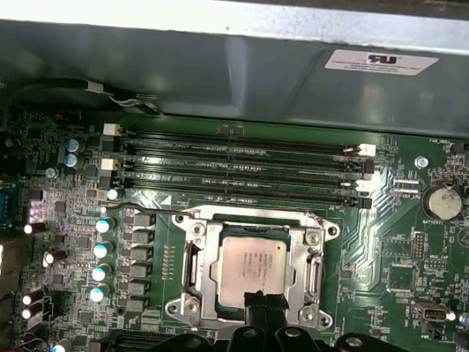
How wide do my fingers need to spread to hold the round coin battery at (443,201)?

2.3 cm

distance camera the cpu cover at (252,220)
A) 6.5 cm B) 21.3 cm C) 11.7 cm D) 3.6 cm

B

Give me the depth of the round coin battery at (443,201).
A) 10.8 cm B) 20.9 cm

B

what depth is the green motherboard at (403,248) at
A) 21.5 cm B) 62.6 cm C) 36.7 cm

A

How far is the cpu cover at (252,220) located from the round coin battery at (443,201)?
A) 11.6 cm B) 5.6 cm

A

